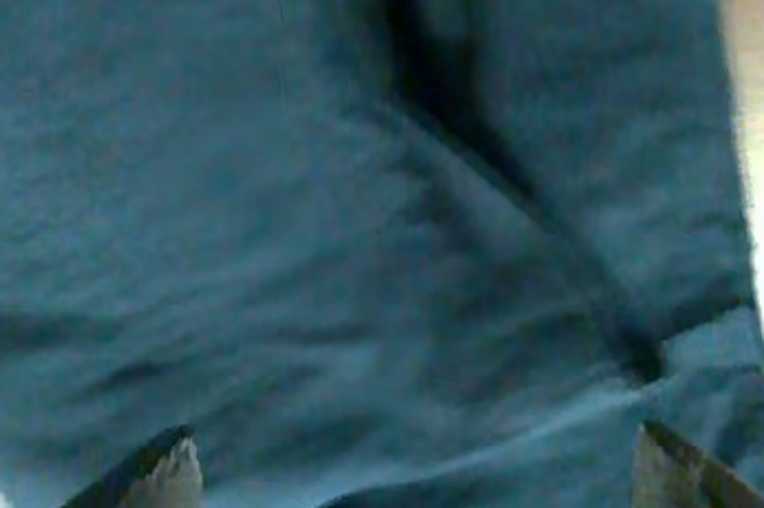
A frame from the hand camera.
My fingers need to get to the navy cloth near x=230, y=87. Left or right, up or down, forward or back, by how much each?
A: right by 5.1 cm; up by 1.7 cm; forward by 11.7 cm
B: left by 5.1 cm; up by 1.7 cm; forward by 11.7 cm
B: left by 5.1 cm; up by 1.7 cm; forward by 11.7 cm
